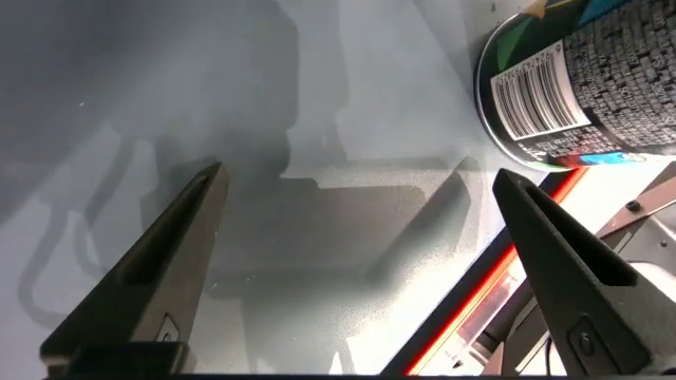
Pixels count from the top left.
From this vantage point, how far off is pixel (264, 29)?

Close to 129 mm.

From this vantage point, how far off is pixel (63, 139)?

Close to 120 mm.

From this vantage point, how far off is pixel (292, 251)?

Close to 131 mm.

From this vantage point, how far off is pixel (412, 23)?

Close to 137 mm.

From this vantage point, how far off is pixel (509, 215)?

Close to 117 mm.

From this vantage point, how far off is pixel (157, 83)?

Close to 124 mm.

